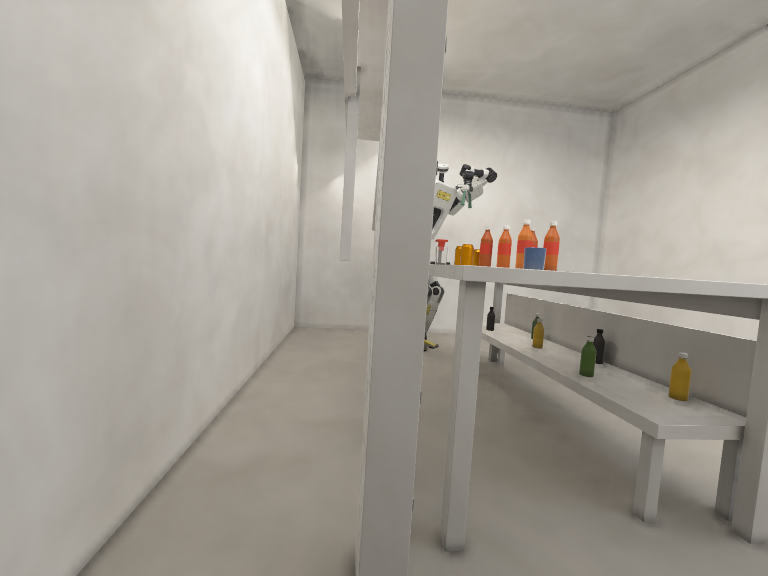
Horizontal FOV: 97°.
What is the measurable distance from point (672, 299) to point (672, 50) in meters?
2.735

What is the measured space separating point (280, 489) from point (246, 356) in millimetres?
1005

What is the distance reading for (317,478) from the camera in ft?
3.665

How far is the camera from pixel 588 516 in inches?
40.10

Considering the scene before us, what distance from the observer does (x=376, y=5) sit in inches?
54.76

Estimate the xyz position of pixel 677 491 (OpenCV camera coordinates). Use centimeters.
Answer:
(100.4, 69.6, 116.8)

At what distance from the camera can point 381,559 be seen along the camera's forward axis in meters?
0.688

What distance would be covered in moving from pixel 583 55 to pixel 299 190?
9.052 feet

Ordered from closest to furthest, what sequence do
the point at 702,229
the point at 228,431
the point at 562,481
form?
the point at 562,481 < the point at 228,431 < the point at 702,229

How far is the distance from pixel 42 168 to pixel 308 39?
292.9 cm

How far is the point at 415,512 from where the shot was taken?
990mm

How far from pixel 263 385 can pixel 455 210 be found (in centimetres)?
217.8

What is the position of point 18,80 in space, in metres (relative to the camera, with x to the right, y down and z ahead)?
(-0.590, -0.335, 0.551)

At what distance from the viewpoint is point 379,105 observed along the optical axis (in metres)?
2.261

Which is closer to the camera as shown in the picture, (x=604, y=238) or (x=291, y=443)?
(x=291, y=443)

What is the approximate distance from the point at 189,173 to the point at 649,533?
1.773 meters

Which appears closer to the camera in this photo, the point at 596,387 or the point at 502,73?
the point at 596,387

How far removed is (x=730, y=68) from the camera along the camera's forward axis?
2.606 metres

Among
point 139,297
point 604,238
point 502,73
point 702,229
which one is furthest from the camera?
point 604,238

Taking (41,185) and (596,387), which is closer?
(41,185)

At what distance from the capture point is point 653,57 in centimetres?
281.2

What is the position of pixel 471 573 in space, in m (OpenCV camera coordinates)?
(0.206, 0.671, 0.802)

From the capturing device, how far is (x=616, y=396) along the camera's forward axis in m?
1.164
